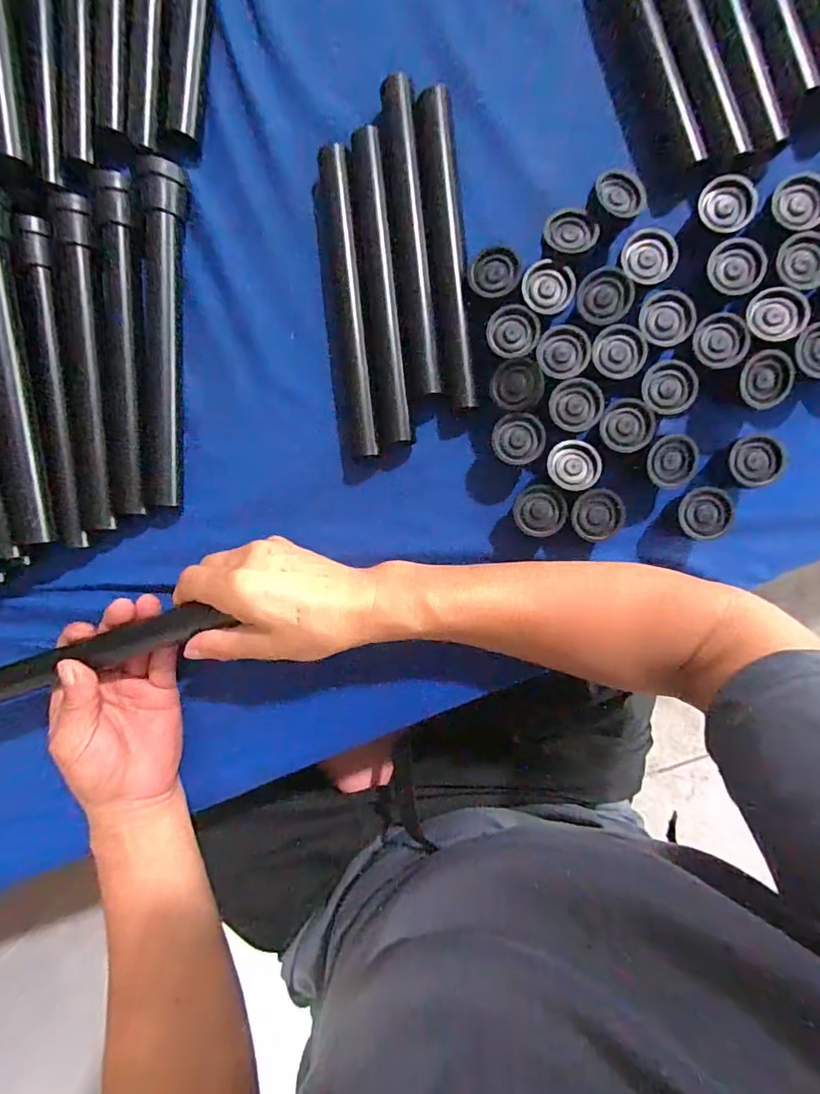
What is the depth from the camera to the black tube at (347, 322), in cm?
34.6
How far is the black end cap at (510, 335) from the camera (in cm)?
32.7
